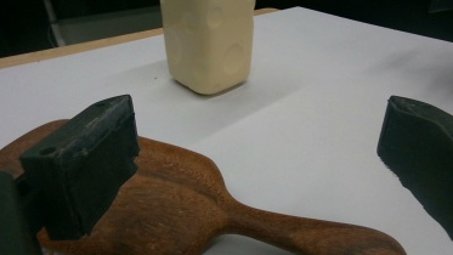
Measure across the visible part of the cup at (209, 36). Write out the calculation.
Actual size: about 9.8 cm
Endpoints: (164, 36), (253, 36)
Size in pixels = 253 - 164 = 89 px
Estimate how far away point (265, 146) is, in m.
0.24
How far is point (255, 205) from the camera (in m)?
0.18
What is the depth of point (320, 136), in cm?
25.4
